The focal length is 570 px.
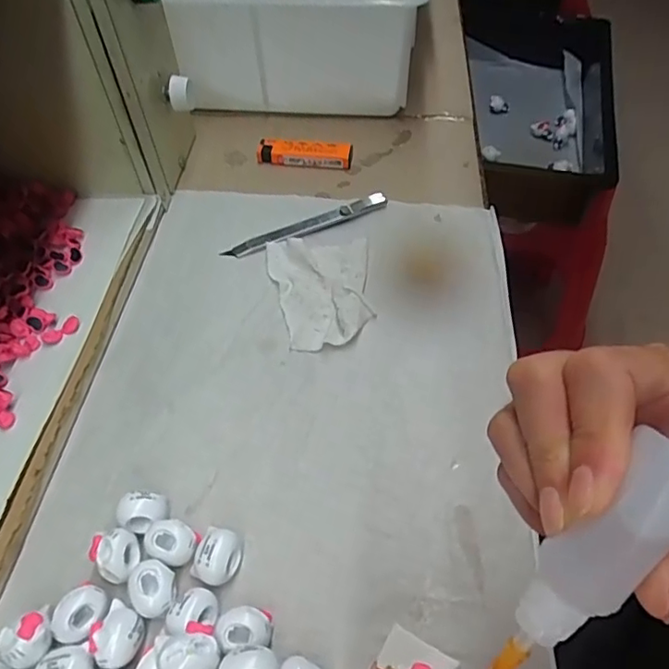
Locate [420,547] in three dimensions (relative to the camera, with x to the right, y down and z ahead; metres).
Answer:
(0.044, 0.109, 0.291)

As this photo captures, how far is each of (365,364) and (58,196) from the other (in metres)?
0.27

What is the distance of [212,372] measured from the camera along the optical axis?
364 millimetres

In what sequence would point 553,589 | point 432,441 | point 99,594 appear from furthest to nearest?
point 432,441
point 99,594
point 553,589

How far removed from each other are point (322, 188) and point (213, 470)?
25.9 cm

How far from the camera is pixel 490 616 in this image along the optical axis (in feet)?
0.88

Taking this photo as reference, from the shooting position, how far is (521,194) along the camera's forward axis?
2.462 feet

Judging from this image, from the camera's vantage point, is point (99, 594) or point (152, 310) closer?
point (99, 594)

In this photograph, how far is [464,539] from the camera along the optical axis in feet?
0.96

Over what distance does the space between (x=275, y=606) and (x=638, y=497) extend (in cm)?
19.4

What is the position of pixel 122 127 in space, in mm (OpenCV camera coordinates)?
(-147, -143, 396)

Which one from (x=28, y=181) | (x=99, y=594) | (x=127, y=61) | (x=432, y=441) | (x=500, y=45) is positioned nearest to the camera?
(x=99, y=594)

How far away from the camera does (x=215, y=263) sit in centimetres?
42.4

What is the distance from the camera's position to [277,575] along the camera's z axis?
0.29 m

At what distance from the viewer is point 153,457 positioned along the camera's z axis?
328mm

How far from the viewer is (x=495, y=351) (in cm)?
35.0

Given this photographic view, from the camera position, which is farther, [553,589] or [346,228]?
[346,228]

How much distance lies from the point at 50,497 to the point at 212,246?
8.14 inches

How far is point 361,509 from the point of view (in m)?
0.30

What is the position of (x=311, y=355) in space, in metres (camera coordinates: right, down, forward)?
(-0.014, 0.013, 0.363)

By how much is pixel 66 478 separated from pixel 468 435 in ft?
0.74

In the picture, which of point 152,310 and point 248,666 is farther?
point 152,310

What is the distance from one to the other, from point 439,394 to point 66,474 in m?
0.22
